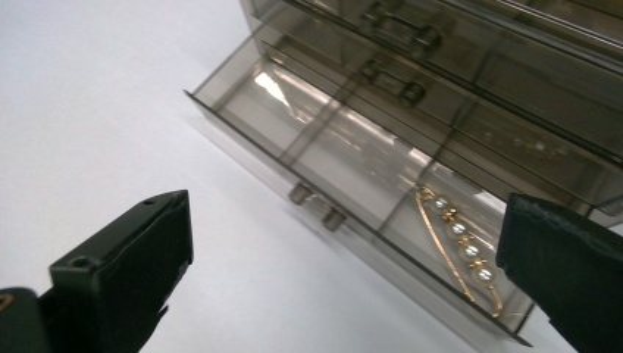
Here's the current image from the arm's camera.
In camera coordinates, point (341, 228) has a depth of 18.8 cm.
The z-distance from the camera to point (482, 319) is 15.0 cm.
Along the viewing axis, point (224, 306) lies beyond point (619, 190) by 5.3 cm.
From the viewpoint of this photo, point (494, 336) is 15.6 cm away.
